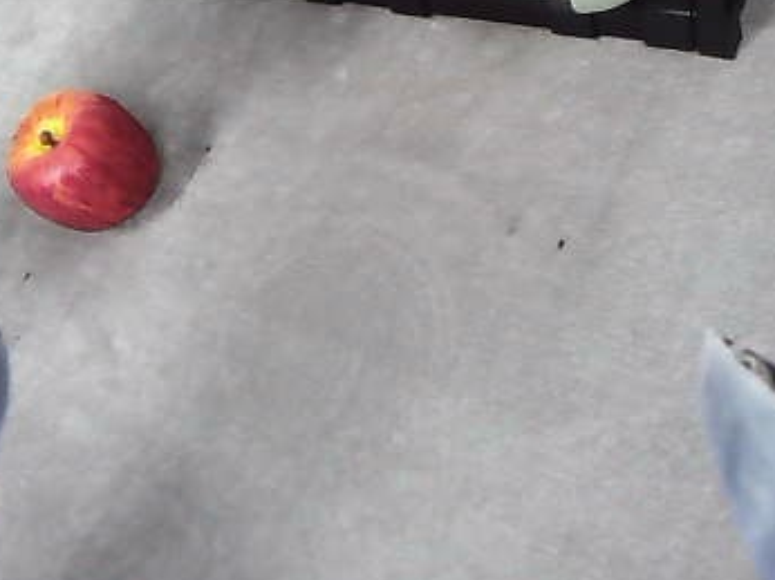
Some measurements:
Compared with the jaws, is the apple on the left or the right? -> Left
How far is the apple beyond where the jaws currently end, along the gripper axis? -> 0.354 m
